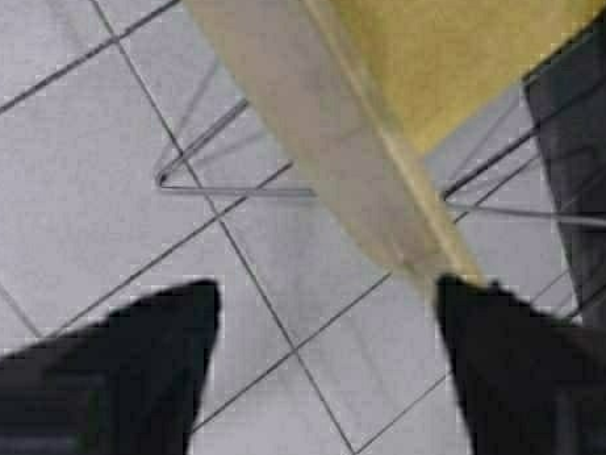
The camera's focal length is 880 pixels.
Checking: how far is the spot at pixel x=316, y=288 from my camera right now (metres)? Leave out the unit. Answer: 1.35
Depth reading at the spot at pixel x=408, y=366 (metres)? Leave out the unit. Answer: 1.52
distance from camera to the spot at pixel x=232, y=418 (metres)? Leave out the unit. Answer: 1.35
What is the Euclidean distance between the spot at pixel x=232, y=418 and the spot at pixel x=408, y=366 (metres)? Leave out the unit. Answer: 0.34
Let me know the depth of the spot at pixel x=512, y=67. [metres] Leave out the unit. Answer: 0.86
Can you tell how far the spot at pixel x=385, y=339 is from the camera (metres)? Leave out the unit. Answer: 1.47
